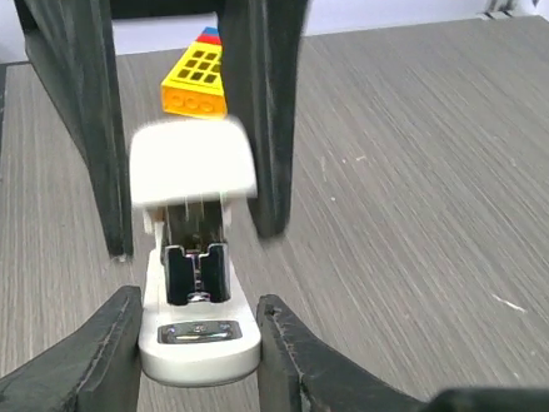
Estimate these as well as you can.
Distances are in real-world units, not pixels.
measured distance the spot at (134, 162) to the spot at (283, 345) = 0.050 metres
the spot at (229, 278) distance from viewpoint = 0.129 metres
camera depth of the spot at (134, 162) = 0.115 metres
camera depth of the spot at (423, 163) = 0.532 metres
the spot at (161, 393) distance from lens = 0.332 metres
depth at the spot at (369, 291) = 0.413 metres
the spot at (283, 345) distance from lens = 0.103 metres
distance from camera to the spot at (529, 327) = 0.402 metres
